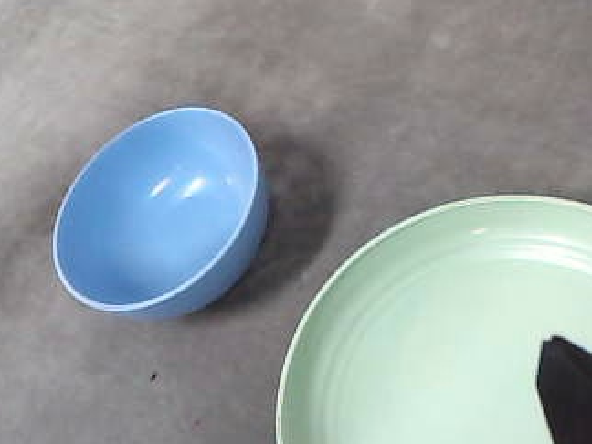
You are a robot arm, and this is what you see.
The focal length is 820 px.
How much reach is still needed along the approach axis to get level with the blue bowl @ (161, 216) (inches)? ~14.9in
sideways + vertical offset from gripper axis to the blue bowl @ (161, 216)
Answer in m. Left 0.048m and down 0.149m
